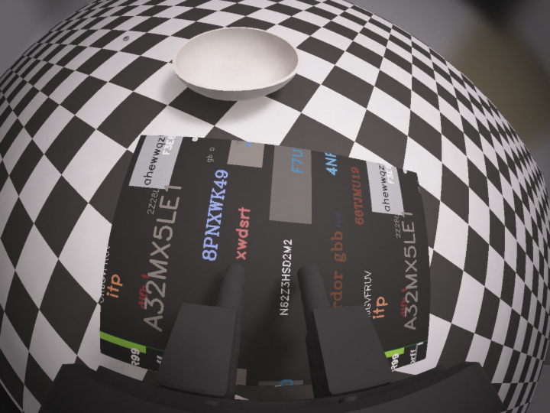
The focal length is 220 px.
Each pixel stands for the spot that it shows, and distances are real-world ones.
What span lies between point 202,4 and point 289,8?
0.165 metres

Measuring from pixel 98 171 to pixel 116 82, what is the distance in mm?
127

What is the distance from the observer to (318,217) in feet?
0.484

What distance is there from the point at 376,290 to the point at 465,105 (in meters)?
0.437

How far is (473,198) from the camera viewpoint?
201 mm

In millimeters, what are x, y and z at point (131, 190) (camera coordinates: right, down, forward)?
(-104, -12, 134)

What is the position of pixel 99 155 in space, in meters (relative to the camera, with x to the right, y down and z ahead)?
(-0.159, -0.046, 0.150)

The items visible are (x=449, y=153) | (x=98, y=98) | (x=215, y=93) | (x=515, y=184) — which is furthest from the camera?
(x=515, y=184)

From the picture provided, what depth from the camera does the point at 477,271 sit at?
0.168 metres

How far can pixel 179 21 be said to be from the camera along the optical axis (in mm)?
241

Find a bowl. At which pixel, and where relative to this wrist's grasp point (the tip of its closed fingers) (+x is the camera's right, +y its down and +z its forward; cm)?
(236, 63), offset (-4.1, -19.3, 8.8)

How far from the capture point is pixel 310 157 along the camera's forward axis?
0.163 metres

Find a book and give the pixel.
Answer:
(271, 233)

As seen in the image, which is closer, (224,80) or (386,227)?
(386,227)

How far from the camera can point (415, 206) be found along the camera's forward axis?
16.4cm

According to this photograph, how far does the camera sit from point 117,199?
5.56 inches

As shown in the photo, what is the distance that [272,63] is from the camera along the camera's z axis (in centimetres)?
20.1

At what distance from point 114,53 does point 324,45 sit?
0.308 meters

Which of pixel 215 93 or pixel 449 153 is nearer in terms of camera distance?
pixel 215 93
